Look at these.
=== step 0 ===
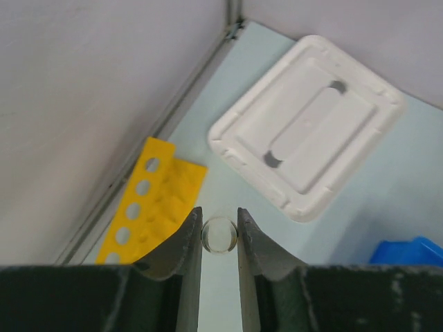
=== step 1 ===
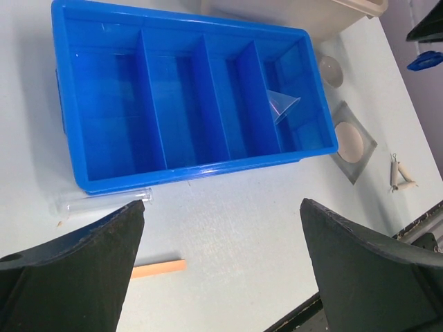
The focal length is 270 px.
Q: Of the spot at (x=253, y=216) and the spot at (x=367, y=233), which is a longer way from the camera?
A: The spot at (x=253, y=216)
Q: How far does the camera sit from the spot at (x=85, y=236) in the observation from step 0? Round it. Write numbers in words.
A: Forty-six centimetres
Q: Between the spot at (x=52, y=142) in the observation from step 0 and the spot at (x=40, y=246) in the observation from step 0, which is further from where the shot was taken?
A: The spot at (x=40, y=246) in the observation from step 0
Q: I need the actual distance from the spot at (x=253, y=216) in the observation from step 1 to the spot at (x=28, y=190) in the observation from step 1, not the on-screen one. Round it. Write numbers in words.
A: Twenty-nine centimetres
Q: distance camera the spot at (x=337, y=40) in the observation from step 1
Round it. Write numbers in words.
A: Fifty-nine centimetres
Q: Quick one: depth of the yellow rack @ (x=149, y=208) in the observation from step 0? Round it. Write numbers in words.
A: Thirty-four centimetres
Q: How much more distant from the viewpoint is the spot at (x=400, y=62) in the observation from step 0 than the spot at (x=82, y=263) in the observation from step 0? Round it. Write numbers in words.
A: Forty centimetres
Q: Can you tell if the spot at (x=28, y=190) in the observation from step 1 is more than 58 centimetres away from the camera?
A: No
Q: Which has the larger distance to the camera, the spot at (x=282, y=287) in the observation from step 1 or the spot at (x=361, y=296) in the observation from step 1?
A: The spot at (x=282, y=287) in the observation from step 1
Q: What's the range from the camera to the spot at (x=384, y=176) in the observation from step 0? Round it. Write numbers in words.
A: Forty-four centimetres
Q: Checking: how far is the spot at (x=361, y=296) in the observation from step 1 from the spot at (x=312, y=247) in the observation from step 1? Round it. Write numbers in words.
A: Five centimetres
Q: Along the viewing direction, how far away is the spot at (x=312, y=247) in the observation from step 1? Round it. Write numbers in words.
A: Thirteen centimetres
